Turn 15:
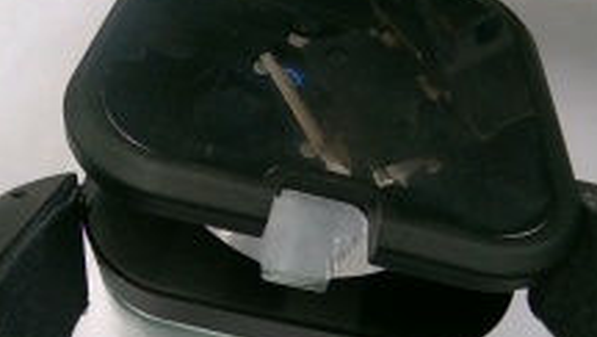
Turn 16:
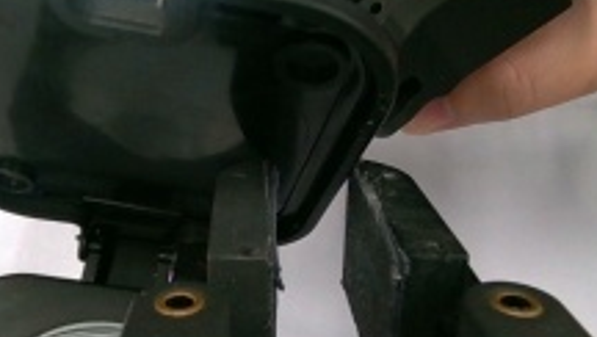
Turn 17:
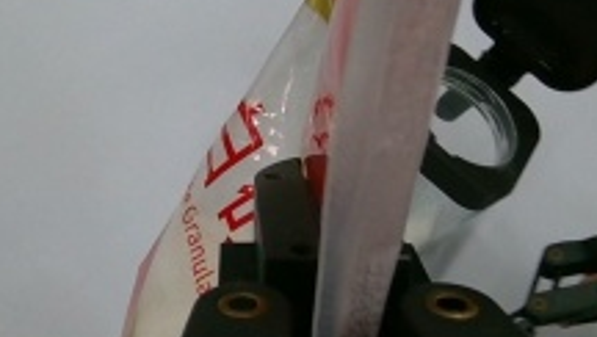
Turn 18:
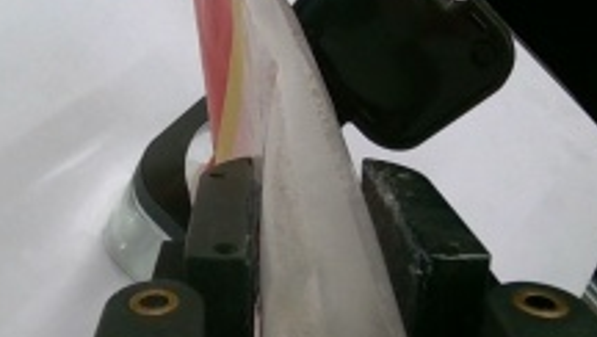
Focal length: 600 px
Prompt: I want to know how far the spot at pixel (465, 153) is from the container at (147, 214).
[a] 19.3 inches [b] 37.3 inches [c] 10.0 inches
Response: [c] 10.0 inches

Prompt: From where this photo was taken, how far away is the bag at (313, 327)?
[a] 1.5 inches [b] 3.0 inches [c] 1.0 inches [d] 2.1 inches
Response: [b] 3.0 inches

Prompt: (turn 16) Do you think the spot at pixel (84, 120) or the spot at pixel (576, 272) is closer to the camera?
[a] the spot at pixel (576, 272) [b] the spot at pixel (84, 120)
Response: [b] the spot at pixel (84, 120)

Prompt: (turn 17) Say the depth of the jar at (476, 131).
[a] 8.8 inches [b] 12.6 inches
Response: [b] 12.6 inches

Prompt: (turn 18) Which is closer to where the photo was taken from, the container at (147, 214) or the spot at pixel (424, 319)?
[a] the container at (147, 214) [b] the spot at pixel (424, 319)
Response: [b] the spot at pixel (424, 319)

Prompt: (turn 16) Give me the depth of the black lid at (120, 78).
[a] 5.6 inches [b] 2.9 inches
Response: [b] 2.9 inches

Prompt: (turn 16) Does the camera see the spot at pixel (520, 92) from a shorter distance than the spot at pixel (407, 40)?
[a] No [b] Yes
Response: [a] No

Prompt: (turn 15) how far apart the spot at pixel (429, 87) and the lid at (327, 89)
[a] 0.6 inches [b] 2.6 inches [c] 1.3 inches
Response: [a] 0.6 inches

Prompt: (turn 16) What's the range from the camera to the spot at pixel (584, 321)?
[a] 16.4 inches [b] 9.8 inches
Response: [b] 9.8 inches

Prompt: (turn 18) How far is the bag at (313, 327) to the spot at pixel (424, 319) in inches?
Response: 0.6 inches

